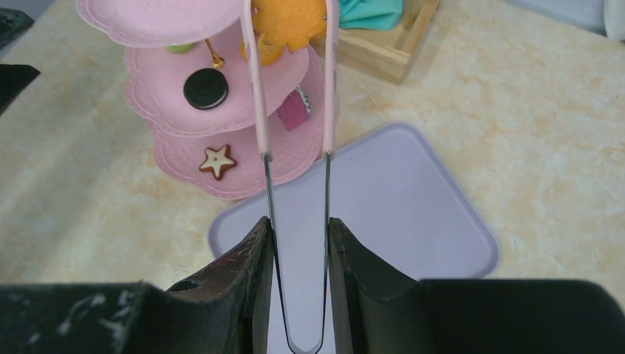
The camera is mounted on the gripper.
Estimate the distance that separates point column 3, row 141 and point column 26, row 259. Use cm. 18.3 cm
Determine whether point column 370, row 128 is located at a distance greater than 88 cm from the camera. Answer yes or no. no
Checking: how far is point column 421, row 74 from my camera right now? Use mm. 459 mm
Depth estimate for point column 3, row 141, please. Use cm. 45.7 cm
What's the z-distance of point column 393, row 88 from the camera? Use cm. 45.4 cm
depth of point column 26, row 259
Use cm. 40.7 cm
